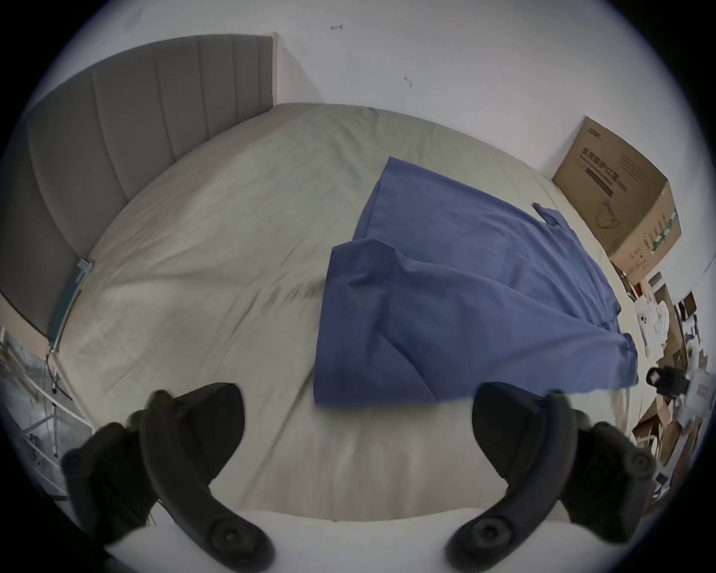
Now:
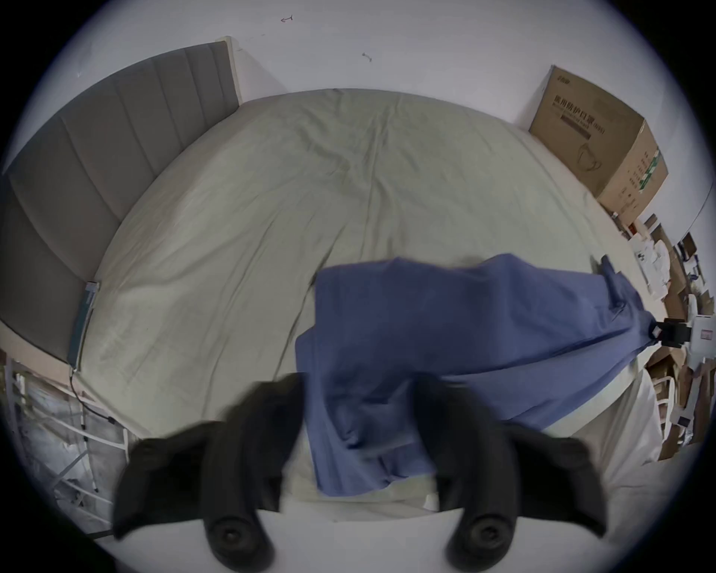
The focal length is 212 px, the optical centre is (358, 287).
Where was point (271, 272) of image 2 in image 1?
[285, 309]
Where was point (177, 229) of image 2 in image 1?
[184, 228]
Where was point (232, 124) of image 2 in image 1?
[263, 124]
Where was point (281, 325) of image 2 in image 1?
[291, 376]
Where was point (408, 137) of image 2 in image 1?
[444, 173]
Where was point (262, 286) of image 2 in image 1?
[273, 324]
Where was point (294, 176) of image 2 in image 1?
[323, 195]
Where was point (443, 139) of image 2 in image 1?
[477, 181]
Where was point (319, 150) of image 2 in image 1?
[353, 171]
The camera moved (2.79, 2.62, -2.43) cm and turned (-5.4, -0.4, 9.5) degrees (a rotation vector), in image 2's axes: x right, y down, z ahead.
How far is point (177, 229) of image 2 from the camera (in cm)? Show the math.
Match in image 1: (184, 228)
Lens distortion: too large to triangulate
Depth ~ 22.8 cm
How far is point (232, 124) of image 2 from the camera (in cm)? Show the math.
Match in image 1: (263, 124)
Lens distortion: too large to triangulate
Depth ~ 44.9 cm
